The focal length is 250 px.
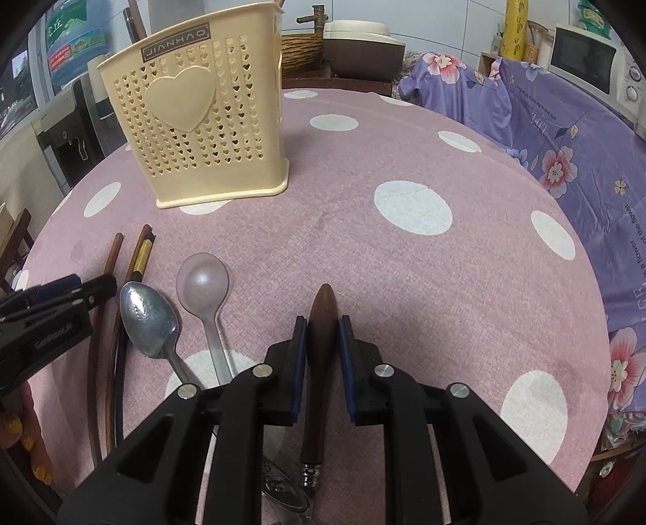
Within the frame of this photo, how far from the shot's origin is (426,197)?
7.98 inches

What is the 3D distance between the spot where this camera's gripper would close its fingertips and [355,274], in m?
0.042

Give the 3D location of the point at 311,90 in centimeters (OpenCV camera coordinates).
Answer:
(-2.5, -36.9, 44.5)

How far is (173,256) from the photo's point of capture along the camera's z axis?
16.5 cm

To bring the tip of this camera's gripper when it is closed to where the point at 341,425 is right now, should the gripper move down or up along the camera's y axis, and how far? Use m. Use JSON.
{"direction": "down", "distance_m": 0.042}

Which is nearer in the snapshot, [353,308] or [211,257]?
[353,308]

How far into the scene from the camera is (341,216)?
0.186 meters

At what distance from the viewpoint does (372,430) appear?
9.7 cm

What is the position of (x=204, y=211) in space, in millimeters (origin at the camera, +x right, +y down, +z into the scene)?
(-102, -42, 194)

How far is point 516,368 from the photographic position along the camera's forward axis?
107mm

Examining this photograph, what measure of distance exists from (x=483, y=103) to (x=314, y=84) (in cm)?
51.5

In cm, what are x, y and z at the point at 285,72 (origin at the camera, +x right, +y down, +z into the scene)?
(-11.7, -59.1, 60.7)

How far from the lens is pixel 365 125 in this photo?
305mm

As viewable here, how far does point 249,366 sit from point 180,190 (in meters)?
0.166

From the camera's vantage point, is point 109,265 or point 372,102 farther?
point 372,102

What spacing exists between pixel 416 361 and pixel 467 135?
37.3cm

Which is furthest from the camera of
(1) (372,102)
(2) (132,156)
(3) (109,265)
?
(1) (372,102)

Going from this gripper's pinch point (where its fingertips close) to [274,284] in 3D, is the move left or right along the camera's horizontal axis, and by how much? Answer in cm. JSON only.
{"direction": "left", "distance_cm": 3.0}

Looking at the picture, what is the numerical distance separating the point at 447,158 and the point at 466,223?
120mm

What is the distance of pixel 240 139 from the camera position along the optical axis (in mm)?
162

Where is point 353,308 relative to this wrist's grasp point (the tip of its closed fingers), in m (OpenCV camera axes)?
(0.016, -0.009, 0.009)

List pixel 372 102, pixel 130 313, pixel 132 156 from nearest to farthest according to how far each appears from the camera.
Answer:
pixel 130 313
pixel 132 156
pixel 372 102

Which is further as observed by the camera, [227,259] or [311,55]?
[311,55]

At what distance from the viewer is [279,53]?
0.135m

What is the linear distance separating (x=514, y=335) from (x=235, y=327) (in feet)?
0.573

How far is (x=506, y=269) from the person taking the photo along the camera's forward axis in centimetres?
15.4

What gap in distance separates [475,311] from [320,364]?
10.2 centimetres
